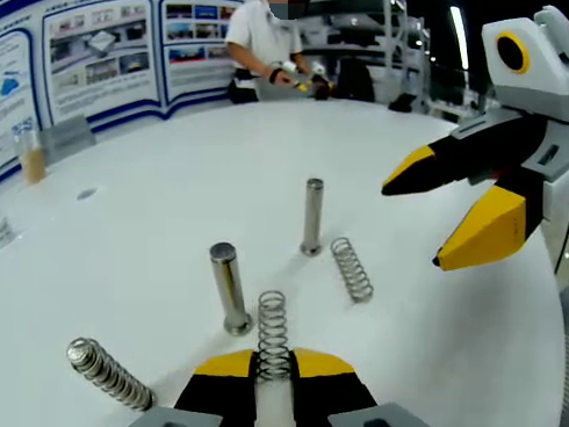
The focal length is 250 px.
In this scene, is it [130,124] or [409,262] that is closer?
[409,262]

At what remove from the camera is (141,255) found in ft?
0.60

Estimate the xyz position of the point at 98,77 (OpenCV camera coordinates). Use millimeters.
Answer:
(-1405, -1114, 1285)

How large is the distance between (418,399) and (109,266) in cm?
24.3

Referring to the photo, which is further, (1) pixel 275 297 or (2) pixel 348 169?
(2) pixel 348 169

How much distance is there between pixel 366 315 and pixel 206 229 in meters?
0.15

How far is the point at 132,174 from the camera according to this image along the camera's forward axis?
35.7 centimetres

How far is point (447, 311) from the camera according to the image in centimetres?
13.3

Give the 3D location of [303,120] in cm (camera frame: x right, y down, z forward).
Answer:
(5.9, -27.8, 69.6)

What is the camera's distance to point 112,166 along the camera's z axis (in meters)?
0.42

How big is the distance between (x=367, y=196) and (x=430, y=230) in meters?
0.08

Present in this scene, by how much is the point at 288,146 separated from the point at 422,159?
31.9 centimetres

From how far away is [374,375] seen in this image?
0.337 ft

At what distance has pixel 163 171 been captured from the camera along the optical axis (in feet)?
1.16

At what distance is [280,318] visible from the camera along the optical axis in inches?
5.37

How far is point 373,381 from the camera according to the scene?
0.10m

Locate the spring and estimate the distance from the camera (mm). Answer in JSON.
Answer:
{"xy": [272, 324], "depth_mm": 133}

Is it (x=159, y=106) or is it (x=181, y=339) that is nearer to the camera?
(x=181, y=339)
